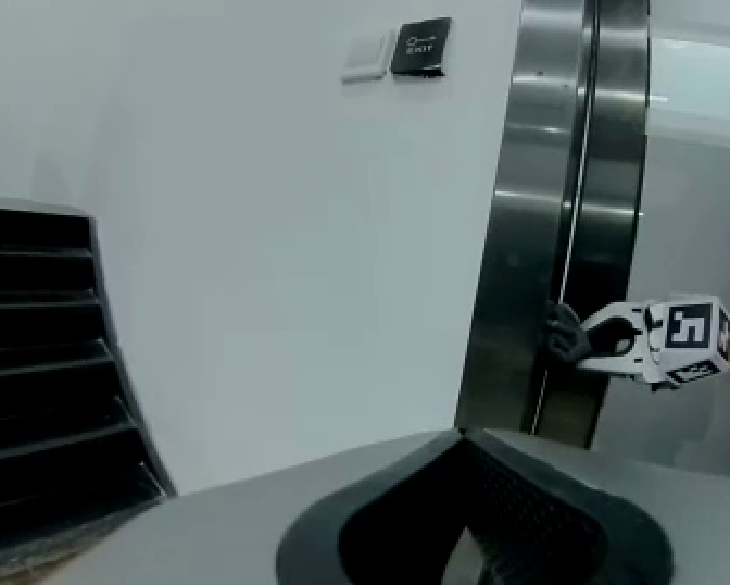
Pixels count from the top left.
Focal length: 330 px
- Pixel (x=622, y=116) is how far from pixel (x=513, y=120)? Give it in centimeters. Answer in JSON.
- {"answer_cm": 26.0}
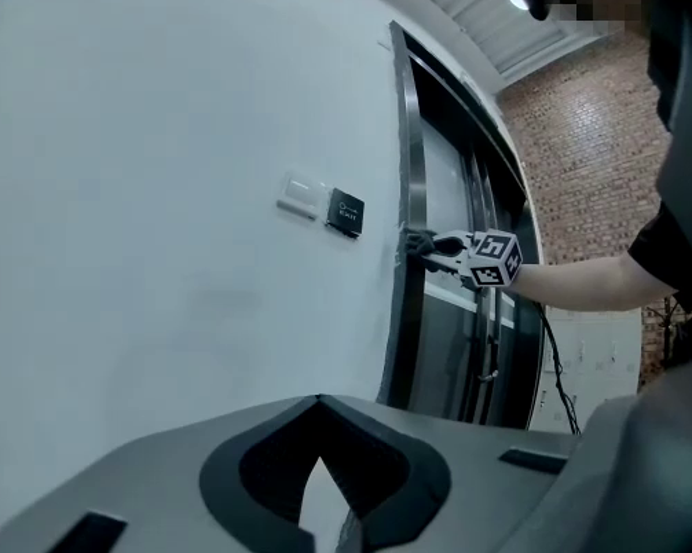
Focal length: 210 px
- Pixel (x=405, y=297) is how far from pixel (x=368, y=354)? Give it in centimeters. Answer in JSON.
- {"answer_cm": 14.3}
